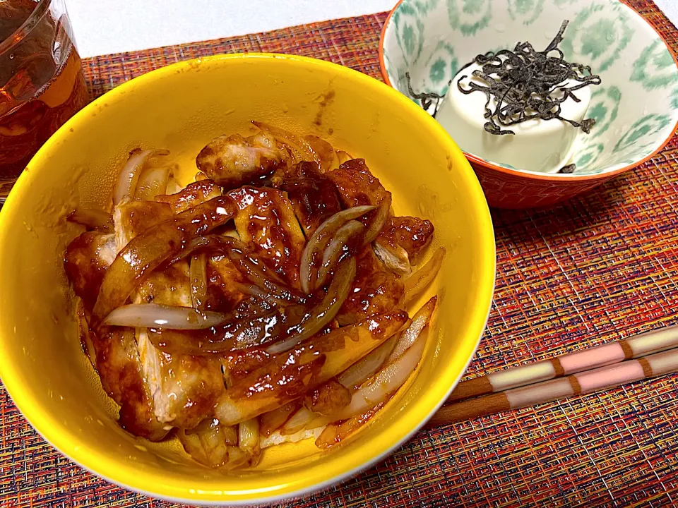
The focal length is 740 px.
How far off is the sliced onion at [304, 368] from whoever took this picture in cm? No need to be exact.

From the lens, the sliced onion at [304, 368] is about 25 cm away.

How far off is point [32, 121] from whoever took this picture in cm? No need to be exact.

From the lens, point [32, 121] is about 30 cm away.

How far off is point [659, 432] from whoever took this picture in cm? No need to be exact.

From the lens, point [659, 432] is about 30 cm away.

